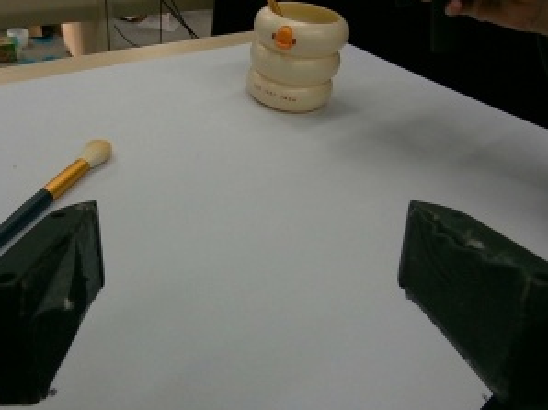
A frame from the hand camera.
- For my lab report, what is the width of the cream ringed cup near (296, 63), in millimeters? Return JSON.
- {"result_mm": 99}
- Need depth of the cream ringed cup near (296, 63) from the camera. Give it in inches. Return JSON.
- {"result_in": 16.5}
